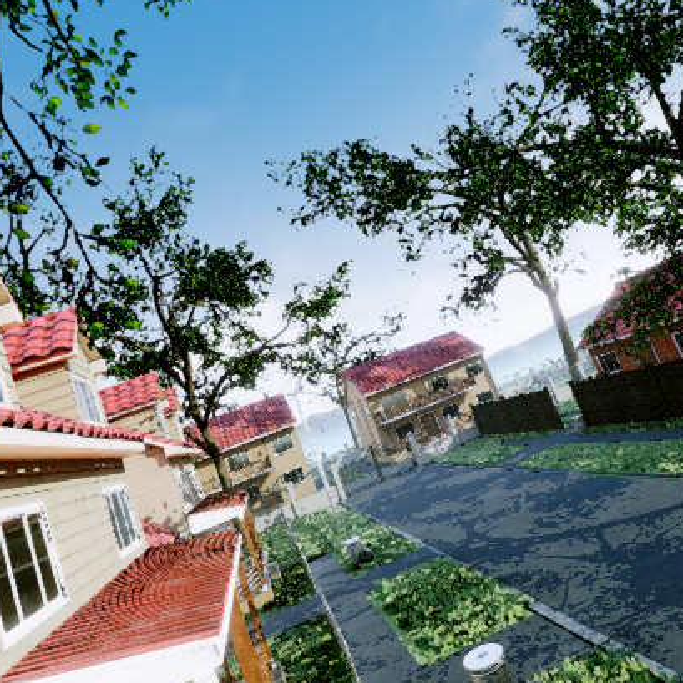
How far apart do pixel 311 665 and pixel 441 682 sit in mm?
4115

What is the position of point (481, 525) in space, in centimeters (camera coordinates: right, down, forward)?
(512, 655, 1920)

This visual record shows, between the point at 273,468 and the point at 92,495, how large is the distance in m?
36.5

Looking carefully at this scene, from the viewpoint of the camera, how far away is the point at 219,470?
35.2 m

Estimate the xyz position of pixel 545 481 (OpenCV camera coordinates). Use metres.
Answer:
(8.37, 5.67, 21.45)

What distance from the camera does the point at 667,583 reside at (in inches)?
406

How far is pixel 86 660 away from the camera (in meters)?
5.70

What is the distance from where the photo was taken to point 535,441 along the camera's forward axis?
30.4 meters

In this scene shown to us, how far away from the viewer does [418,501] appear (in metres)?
27.7

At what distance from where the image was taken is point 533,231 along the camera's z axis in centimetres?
1620

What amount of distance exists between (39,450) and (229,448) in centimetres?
4169

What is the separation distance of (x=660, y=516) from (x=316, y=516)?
25280 millimetres

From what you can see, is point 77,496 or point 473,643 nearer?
point 77,496

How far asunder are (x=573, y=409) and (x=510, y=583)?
24.7m

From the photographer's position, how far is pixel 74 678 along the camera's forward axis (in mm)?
5524

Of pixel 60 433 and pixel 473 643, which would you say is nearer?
pixel 60 433

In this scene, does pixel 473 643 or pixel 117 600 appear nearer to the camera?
pixel 117 600

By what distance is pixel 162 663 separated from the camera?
566 cm

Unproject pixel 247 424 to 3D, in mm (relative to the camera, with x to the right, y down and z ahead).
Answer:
(-8328, 7583, 50598)

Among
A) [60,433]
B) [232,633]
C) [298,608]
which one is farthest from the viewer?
[298,608]

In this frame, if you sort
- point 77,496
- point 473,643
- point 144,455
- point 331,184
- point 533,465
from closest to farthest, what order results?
point 77,496 < point 473,643 < point 144,455 < point 533,465 < point 331,184

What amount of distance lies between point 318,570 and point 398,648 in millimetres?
10152

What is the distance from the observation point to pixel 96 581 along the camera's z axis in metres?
9.10
